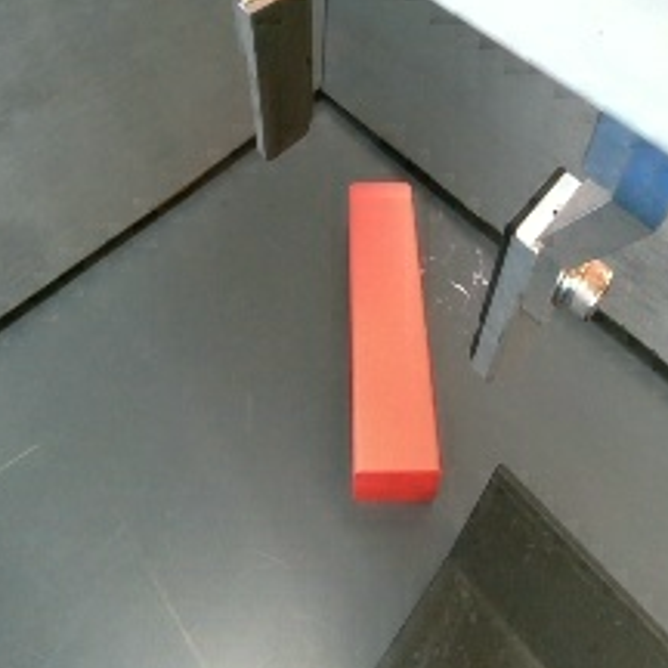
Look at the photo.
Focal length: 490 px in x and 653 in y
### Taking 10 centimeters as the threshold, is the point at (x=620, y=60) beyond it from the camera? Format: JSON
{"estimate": false}

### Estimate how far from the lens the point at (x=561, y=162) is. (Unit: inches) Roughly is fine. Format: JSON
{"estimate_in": 12}

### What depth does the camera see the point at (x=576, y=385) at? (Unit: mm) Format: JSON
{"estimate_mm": 270}

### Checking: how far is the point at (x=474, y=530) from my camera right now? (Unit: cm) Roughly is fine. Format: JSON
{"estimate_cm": 21}

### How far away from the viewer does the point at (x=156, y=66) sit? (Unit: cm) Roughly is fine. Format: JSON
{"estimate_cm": 32}

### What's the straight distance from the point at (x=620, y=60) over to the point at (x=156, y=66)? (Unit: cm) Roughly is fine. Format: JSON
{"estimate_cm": 32}

